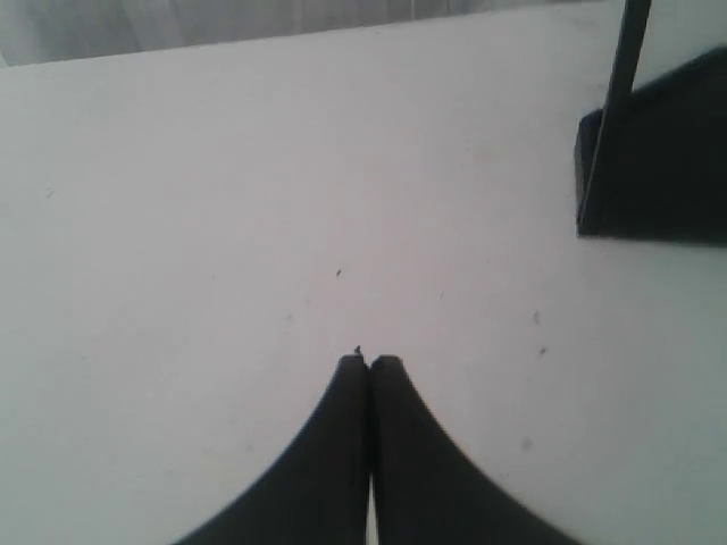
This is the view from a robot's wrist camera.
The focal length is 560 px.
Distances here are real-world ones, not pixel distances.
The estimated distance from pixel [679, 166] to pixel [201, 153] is 15 inches.
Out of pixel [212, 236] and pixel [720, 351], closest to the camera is pixel [720, 351].
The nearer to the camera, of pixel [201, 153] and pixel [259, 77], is pixel [201, 153].
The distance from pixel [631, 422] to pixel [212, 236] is 11 inches.
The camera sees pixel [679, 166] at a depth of 16 inches.
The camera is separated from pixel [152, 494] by 10 inches.
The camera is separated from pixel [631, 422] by 10 inches.
